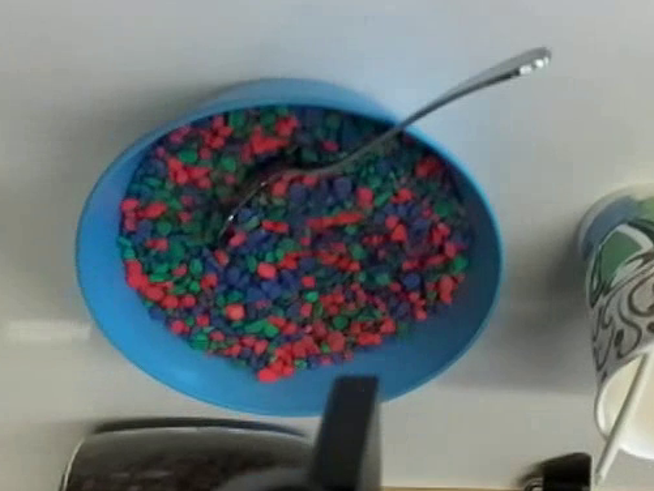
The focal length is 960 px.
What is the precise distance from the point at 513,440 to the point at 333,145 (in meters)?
0.27

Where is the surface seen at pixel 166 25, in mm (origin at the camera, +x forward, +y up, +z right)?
(397, 86, -61)

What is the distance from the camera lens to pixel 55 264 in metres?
0.48

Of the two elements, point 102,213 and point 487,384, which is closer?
point 102,213

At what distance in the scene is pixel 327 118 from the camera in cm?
37.8

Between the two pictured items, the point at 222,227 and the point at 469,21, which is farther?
the point at 222,227

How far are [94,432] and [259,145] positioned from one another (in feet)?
0.81

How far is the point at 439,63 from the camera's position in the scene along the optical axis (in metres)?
0.41

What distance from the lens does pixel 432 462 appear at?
1.917 ft

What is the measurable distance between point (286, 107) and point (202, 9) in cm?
5.4

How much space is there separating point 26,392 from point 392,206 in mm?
247

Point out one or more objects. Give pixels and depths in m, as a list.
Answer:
- metal spoon [460, 93]: 0.406 m

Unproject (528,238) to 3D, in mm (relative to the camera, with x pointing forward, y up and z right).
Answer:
(467, 4, 100)

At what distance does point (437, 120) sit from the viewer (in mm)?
423

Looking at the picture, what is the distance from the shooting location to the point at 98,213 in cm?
39.6

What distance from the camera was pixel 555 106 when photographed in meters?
0.42

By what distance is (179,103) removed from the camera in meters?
0.42

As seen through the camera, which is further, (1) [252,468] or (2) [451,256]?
(1) [252,468]
